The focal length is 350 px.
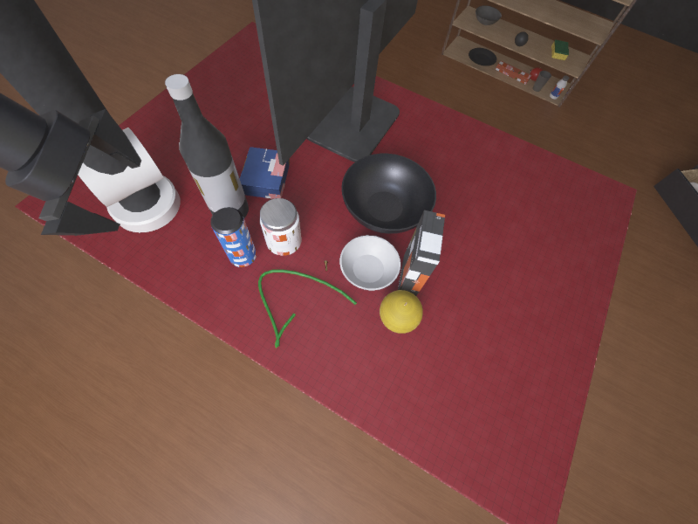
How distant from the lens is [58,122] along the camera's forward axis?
0.265m

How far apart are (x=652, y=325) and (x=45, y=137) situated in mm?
1873

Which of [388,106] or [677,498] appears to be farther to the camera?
[677,498]

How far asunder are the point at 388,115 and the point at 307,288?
19.84 inches

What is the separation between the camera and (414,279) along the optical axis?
0.603m

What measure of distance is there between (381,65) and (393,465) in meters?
1.992

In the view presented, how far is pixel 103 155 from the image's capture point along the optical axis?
540 mm

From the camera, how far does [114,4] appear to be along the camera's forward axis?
82.86 inches

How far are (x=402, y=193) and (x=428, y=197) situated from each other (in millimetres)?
67

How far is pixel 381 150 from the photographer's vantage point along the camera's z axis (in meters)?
0.842

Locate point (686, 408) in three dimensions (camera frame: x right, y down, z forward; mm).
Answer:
(1224, 531, 1266)

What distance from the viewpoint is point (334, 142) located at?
32.70 inches

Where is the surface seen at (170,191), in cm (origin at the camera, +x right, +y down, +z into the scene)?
(-36.3, -14.3, 71.0)

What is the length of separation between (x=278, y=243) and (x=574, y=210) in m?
0.671

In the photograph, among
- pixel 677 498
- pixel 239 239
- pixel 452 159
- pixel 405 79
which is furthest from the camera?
pixel 405 79

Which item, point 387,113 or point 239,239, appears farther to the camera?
point 387,113

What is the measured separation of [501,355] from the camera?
2.098 feet

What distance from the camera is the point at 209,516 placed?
103.8cm

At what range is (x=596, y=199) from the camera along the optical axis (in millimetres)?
818

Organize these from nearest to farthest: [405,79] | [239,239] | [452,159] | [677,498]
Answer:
1. [239,239]
2. [452,159]
3. [677,498]
4. [405,79]

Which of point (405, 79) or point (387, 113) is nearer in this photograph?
point (387, 113)

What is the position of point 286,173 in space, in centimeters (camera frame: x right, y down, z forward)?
(-14.0, -19.9, 78.3)

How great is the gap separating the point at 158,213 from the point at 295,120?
13.04 inches
